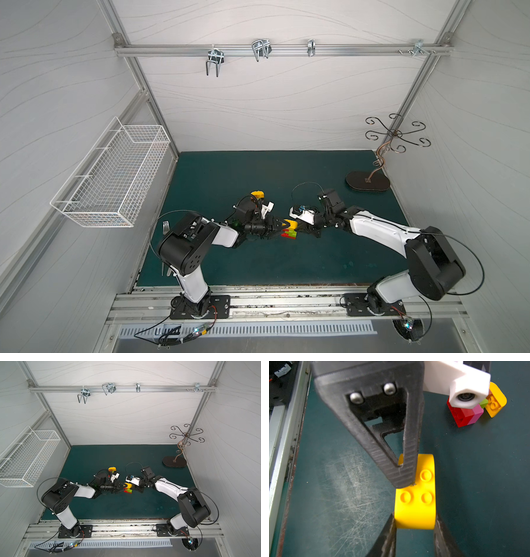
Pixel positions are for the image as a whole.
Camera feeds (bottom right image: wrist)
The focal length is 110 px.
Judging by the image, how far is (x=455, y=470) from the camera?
19.2 cm

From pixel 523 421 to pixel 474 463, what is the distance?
0.524 ft

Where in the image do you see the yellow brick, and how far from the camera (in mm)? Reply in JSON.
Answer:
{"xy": [416, 505], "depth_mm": 86}

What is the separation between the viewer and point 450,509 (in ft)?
0.568

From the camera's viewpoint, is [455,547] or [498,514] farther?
[498,514]

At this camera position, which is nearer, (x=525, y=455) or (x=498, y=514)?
(x=498, y=514)

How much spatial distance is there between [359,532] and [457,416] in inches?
10.28

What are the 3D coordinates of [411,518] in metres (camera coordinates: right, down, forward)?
(0.010, 0.043, 0.085)

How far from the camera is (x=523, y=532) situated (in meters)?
0.153

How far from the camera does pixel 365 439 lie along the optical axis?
7.6cm

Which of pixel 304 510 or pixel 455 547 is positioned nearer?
pixel 455 547

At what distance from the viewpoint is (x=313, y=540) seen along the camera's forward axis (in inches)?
7.01

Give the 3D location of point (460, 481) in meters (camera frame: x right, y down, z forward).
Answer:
(0.110, 0.038, 0.185)

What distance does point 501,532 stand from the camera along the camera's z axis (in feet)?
0.512

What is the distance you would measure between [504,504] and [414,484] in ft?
0.625

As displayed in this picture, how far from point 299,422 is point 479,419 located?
38.4 cm

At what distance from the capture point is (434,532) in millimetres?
88

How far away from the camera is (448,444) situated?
8.25 inches
